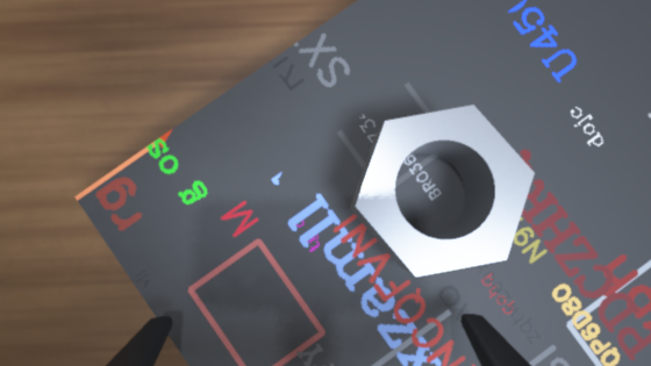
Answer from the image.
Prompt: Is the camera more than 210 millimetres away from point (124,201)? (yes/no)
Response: no

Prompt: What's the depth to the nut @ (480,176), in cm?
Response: 10.6 centimetres

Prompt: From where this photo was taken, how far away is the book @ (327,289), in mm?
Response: 116 millimetres

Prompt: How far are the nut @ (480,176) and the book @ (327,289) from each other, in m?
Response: 0.053 metres

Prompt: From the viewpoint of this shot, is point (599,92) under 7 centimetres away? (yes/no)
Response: no

